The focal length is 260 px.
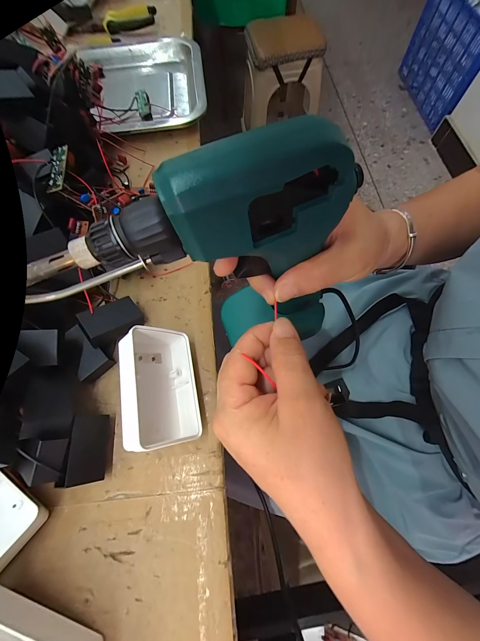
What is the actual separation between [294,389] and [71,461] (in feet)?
0.568

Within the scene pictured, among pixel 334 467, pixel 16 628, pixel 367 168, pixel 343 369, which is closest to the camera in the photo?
pixel 334 467

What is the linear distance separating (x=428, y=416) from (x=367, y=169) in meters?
1.549

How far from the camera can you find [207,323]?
0.841ft

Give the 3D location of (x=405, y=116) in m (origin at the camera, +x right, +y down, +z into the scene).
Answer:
(0.982, -1.213, 1.543)

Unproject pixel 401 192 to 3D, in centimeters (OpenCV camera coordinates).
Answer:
(83.3, -66.1, 133.9)

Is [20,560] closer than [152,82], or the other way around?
[20,560]

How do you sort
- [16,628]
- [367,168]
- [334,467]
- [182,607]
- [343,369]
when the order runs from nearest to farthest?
[334,467] → [16,628] → [182,607] → [343,369] → [367,168]

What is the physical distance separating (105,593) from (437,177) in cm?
187.3

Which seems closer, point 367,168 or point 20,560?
point 20,560

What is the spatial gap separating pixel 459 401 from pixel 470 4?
7.177ft

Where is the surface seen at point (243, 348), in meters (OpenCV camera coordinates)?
(0.002, 0.018, 0.161)

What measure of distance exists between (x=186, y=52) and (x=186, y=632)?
2.191ft

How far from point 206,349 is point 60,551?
0.604 feet

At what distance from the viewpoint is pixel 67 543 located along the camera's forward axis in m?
0.194

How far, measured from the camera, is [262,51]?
98.3cm

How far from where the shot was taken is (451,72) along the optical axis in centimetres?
127.8

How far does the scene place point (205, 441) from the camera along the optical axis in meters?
0.216

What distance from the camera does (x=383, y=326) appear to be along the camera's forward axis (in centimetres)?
34.8

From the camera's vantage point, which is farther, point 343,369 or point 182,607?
point 343,369

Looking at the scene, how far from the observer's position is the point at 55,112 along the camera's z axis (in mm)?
255

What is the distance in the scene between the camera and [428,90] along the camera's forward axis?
4.774ft

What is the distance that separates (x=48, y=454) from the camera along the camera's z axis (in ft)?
0.593
